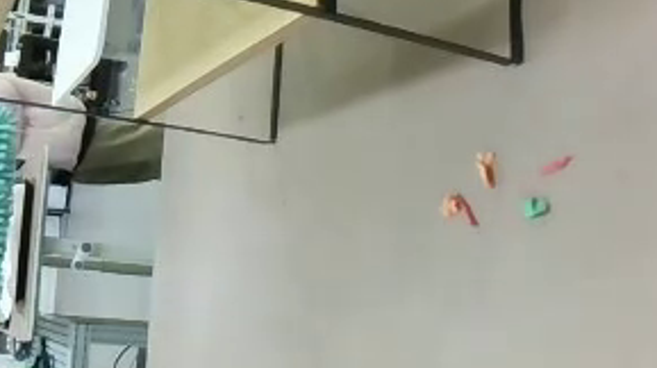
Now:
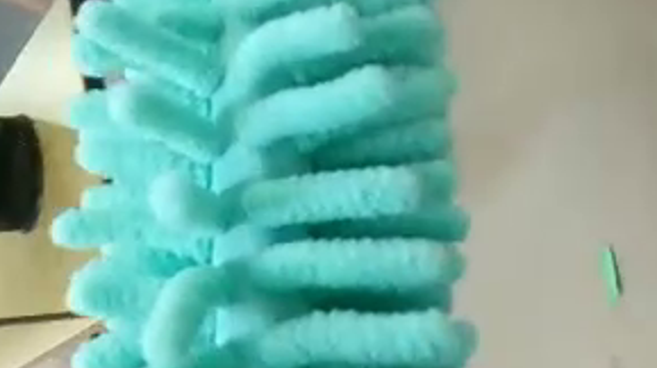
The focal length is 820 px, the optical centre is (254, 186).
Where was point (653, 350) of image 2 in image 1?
out of view
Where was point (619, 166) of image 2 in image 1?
out of view
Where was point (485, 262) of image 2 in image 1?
[636, 60]
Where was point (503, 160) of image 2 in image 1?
out of view
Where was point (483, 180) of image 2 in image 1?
out of view
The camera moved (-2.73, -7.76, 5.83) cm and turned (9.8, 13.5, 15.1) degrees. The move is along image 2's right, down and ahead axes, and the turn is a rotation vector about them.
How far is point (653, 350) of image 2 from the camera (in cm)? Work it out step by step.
Same point in image 1: out of view, so can't triangulate
Depth ≈ 35.1 cm
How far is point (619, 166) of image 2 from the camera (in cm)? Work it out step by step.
Same point in image 1: out of view, so can't triangulate
Depth ≈ 36.5 cm
